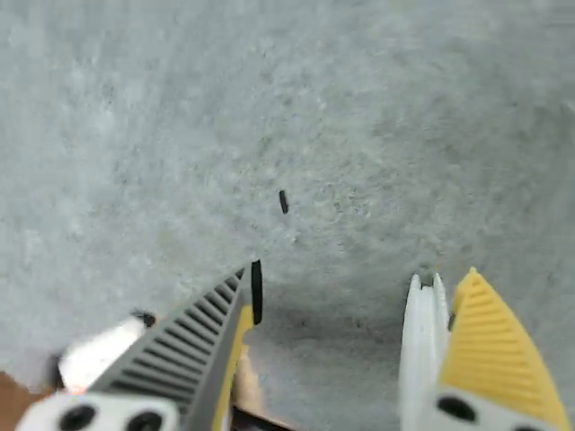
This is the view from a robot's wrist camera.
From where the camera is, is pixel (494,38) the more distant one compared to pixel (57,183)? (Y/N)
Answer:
N
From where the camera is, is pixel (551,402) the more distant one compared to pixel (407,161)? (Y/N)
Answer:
N
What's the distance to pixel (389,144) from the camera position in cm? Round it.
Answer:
21 cm
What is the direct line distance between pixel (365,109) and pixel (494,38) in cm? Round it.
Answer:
6 cm
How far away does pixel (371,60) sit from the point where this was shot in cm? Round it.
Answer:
19 cm
